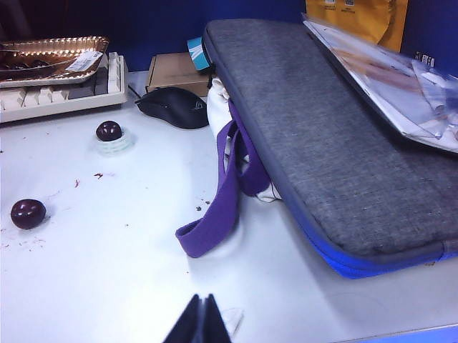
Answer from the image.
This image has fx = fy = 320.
If only the mouse can be moved, which way, right or left, should it go in the camera image to line up with the gripper?
=> right
Which sideways error, right or left from the camera's view, does the gripper have when the cherry at column 28, row 213 is the reference?
=> right
Is the horizontal gap from the cherry at column 28, row 213 to the left edge bigger than half the image width?
=> no
Would the cherry at column 28, row 213 need a longer hook than the mouse to pull it in to the camera?
=> no
